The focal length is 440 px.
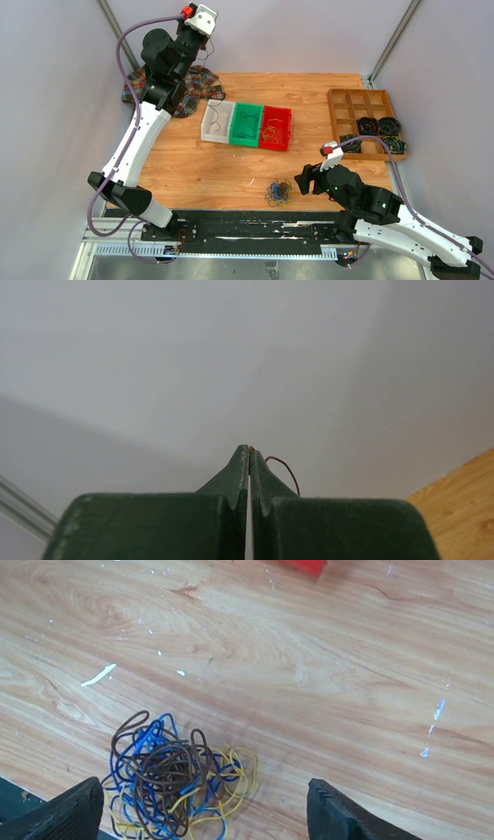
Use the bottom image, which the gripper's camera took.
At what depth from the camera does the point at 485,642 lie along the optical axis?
321 mm

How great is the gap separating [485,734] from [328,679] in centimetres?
11.1

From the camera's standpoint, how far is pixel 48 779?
1.139 ft

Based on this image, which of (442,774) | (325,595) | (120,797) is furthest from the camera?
(325,595)

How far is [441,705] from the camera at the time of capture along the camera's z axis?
31.5cm

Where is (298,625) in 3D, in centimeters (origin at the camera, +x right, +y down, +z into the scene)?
(3.8, -5.7, 34.7)

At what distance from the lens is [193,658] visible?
35.4 centimetres

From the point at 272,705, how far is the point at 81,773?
0.526 feet

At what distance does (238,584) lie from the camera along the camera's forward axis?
1.197ft

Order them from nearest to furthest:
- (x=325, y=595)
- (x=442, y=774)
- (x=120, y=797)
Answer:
(x=442, y=774)
(x=120, y=797)
(x=325, y=595)

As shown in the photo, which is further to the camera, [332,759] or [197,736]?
[197,736]

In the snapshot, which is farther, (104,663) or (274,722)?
(104,663)

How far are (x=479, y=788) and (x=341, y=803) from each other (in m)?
0.222

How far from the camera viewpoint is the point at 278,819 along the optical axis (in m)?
0.311

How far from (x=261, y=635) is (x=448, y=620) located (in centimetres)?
13.5

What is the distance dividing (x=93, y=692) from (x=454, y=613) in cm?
28.3

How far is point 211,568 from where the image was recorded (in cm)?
37.3

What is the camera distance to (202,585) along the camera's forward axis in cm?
37.0

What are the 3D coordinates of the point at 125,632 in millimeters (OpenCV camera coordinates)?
(-102, -56, 370)

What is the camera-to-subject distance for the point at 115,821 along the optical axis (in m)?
0.329

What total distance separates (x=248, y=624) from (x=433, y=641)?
0.448 feet

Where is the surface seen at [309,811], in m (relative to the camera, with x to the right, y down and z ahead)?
(0.021, 0.037, 0.146)

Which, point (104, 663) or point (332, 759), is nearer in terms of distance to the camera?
point (332, 759)
